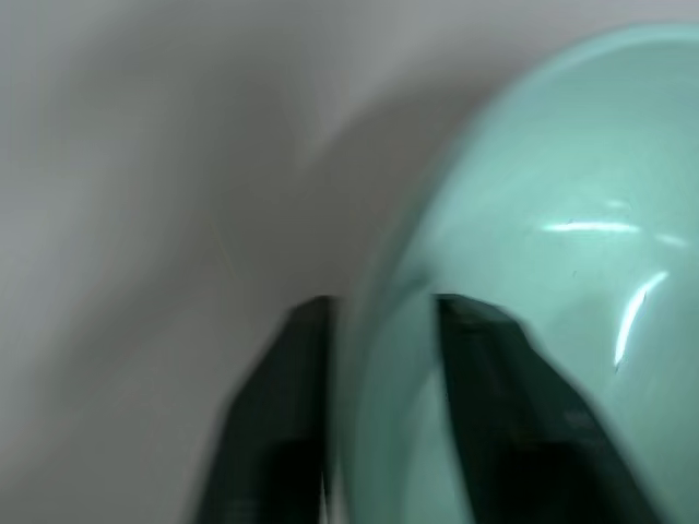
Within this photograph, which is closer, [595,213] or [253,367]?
[253,367]

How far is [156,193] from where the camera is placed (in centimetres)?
10.1

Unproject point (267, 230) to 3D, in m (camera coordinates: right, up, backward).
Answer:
(-0.019, 0.007, -0.107)

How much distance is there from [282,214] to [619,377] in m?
0.106

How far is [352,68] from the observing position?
11.8 centimetres

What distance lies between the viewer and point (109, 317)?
9.6 centimetres

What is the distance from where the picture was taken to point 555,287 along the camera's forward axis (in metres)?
0.119

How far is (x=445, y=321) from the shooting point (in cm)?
8.4

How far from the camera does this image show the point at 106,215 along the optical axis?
0.320ft

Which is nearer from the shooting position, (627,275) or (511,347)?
(511,347)

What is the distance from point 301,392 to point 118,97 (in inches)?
3.21

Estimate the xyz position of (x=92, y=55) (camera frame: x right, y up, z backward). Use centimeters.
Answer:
(-5.8, 4.7, -9.8)

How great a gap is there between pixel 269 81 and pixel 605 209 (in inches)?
3.76

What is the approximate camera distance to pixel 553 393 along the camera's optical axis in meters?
0.066

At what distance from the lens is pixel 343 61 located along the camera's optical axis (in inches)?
4.62

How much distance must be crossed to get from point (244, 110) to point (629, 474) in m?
0.106

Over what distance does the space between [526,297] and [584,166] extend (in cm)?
3.6

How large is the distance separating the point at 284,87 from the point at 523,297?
0.084 metres

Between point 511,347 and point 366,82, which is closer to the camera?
point 511,347

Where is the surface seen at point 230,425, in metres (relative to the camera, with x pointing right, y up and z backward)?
(-0.017, -0.024, -0.064)

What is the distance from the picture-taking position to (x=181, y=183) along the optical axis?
0.339ft
